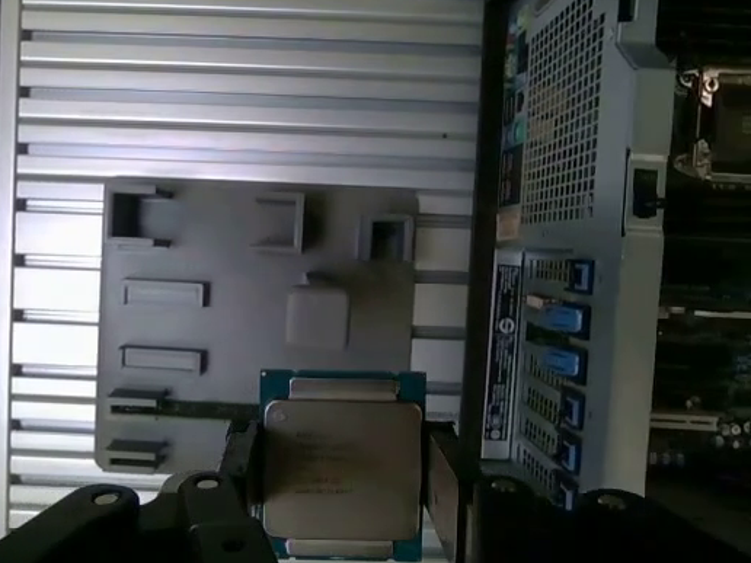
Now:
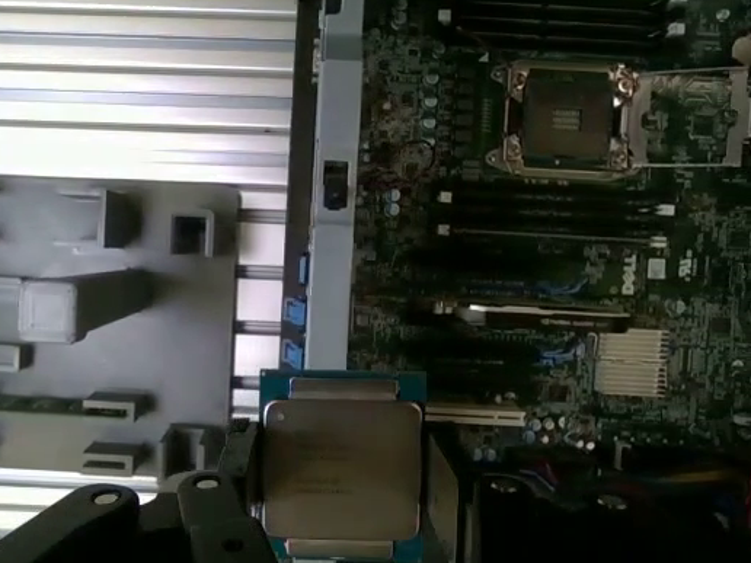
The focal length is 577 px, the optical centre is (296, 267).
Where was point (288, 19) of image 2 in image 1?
[471, 24]
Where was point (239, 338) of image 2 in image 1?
[415, 343]
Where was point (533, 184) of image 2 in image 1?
[721, 189]
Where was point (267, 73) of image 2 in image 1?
[447, 78]
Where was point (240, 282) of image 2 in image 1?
[417, 288]
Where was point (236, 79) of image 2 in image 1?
[417, 83]
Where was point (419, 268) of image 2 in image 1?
hidden
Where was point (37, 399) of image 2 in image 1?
[215, 405]
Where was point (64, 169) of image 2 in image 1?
[242, 173]
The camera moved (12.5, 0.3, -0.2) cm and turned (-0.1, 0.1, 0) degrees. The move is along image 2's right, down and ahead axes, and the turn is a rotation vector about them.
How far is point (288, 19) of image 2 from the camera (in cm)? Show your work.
In image 1: (471, 24)
Lens distortion: small
Without the rotation = (471, 24) rotated by (0.1, -0.1, 0) degrees = (470, 23)
Shift in x = 470 − 288 = 182 px
Pixels from centre = 470 − 296 = 174 px
Depth = (focal length × move right − pixels from centre × move ahead) / shift = (577 × 12.5 − 174 × (-0.2)) / 182 = (7212.5 − (-34.8)) / 182 = 7247.3 / 182 = 39.8 cm
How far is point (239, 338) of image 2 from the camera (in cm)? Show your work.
In image 1: (415, 343)
Lens distortion: small
Without the rotation = (415, 343) rotated by (0.1, -0.1, 0) degrees = (414, 342)
Shift in x = 414 − 239 = 175 px
Pixels from centre = 414 − 296 = 118 px
Depth = (focal length × move right − pixels from centre × move ahead) / shift = (577 × 12.5 − 118 × (-0.2)) / 175 = (7212.5 − (-23.6)) / 175 = 7236.1 / 175 = 41.3 cm
